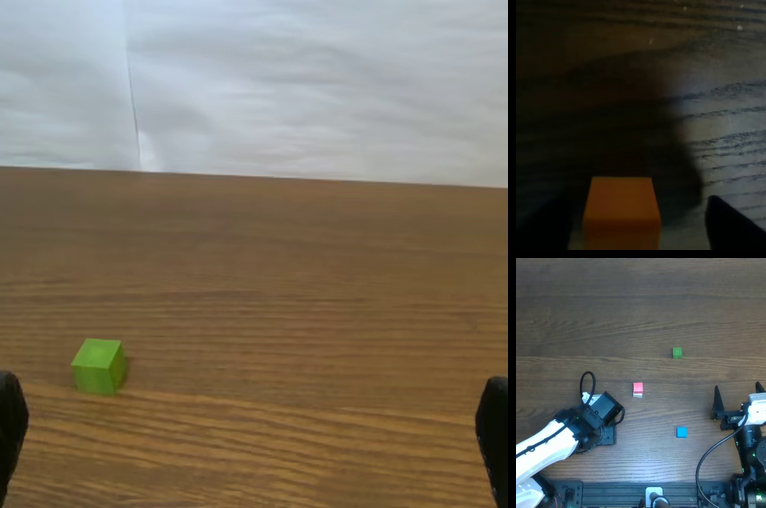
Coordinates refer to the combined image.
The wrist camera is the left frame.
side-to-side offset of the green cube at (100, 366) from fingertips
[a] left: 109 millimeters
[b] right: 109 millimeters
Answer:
[a]
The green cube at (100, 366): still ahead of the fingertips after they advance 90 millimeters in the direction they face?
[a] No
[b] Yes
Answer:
[b]
